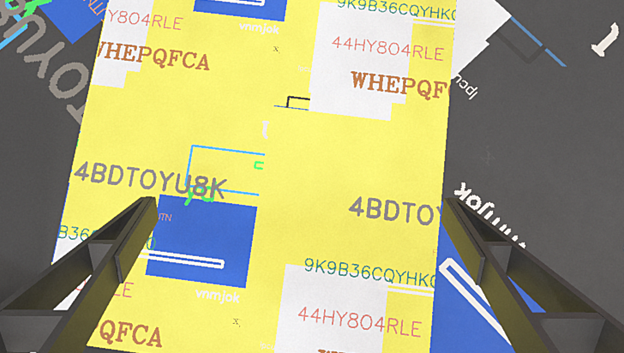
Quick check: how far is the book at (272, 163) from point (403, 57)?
Around 3.1in

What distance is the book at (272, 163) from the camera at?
Around 8.2in

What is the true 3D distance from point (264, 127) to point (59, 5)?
Around 5.6in

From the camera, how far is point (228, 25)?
Around 8.6in

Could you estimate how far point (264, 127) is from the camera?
Around 8.3in

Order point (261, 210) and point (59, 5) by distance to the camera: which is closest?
Point (261, 210)

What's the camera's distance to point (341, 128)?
Around 8.3in

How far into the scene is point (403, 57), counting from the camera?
Around 8.6in

